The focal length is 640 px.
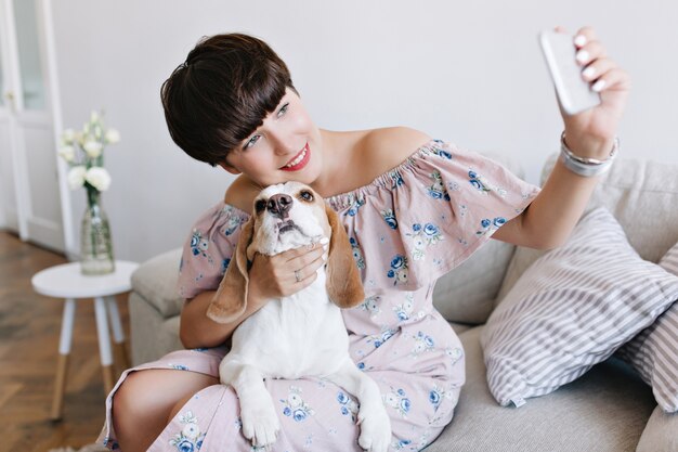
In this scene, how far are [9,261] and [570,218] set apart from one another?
3.96 metres

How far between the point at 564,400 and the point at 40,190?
13.1ft

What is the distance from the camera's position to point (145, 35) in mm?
2955

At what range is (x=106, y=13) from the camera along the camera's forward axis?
3174mm

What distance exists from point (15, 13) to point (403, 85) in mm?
3291

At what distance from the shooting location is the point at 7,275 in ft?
12.5

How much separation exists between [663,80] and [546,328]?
82 cm

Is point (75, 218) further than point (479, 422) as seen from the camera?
Yes

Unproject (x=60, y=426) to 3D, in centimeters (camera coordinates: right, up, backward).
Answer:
(-92, -66, -213)

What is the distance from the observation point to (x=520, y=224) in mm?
1160

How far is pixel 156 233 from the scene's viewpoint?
3.22m

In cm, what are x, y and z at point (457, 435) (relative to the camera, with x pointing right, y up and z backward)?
(22, -39, -120)

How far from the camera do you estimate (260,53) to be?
1162 mm

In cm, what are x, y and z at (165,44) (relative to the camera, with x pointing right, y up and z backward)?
(-77, 81, -287)

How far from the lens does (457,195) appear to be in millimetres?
1182

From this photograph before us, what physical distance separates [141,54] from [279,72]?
81.6 inches

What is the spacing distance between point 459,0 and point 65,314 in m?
1.63

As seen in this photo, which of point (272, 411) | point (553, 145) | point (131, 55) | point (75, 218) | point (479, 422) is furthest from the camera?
point (75, 218)

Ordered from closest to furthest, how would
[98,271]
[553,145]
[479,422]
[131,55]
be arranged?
[479,422]
[553,145]
[98,271]
[131,55]

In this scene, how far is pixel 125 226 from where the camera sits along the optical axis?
3.44 m

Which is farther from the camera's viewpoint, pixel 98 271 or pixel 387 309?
pixel 98 271

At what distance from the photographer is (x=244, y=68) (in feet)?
3.69
